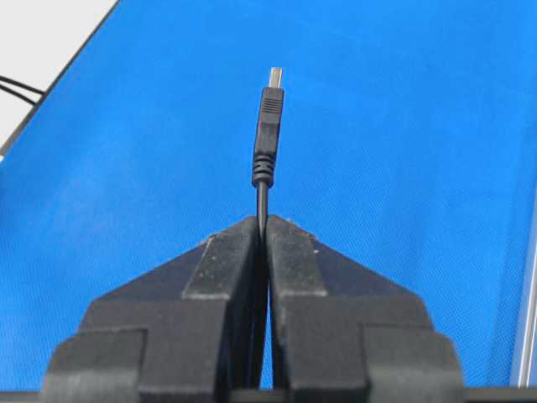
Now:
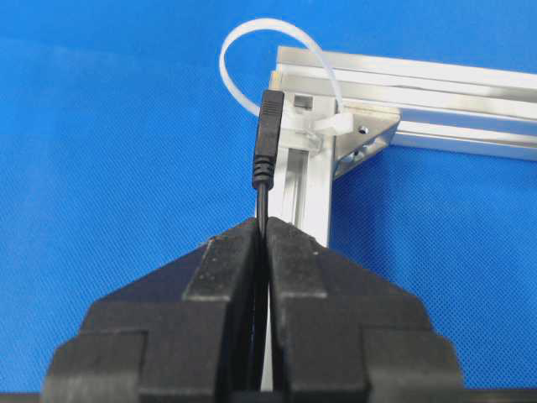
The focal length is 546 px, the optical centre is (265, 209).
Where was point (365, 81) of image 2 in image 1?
out of view
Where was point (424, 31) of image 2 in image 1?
out of view
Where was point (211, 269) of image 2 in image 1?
on the gripper
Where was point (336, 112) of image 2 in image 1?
out of view
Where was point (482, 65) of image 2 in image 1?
out of view
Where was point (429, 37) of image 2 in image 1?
out of view
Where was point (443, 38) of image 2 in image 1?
out of view
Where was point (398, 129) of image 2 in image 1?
out of view
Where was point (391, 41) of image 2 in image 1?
out of view
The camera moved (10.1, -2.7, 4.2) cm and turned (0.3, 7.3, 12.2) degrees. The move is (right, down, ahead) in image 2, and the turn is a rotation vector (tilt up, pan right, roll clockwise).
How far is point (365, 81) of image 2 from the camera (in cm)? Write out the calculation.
In image 1: out of view, so can't triangulate
Estimated depth ≈ 24.2 cm
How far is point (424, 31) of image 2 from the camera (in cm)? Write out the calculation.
In image 1: out of view, so can't triangulate
Estimated depth ≈ 29.4 cm
